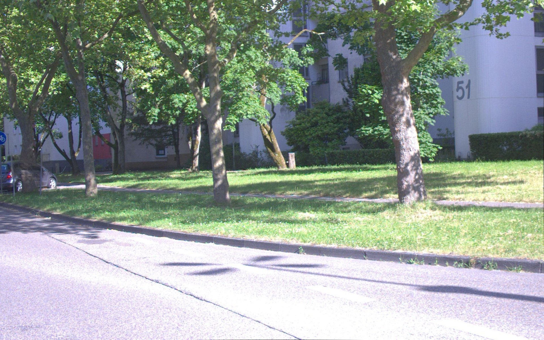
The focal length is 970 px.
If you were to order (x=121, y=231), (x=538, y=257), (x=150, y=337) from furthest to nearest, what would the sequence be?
1. (x=121, y=231)
2. (x=538, y=257)
3. (x=150, y=337)

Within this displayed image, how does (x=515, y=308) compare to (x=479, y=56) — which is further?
(x=479, y=56)

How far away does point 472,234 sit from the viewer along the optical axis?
50.3 ft

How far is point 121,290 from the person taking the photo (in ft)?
37.7

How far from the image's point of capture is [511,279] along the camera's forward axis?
11643 millimetres

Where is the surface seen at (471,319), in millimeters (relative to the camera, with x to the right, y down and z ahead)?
(1833, 1381, 8828)

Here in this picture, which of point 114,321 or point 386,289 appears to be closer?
point 114,321

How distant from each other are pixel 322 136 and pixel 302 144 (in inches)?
105

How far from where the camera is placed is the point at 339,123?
52974 millimetres

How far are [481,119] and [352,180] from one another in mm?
12314

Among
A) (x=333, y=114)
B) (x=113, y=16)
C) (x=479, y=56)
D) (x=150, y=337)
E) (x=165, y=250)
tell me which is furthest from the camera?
(x=333, y=114)

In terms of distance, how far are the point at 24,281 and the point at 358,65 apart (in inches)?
1864

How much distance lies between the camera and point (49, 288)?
11923mm

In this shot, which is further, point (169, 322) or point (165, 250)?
point (165, 250)

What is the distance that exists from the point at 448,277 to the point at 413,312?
286cm

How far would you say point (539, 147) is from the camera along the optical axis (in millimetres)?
39075

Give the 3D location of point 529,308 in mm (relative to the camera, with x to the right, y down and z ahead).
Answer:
(2517, 1372, 9406)

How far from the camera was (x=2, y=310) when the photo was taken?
33.5 feet

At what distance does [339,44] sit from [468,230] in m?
45.4

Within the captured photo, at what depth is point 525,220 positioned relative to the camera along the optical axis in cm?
1721

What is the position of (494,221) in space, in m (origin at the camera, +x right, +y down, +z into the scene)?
(4.02, 0.98, 17.41)

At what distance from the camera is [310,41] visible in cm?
6227

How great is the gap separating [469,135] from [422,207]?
24.9m
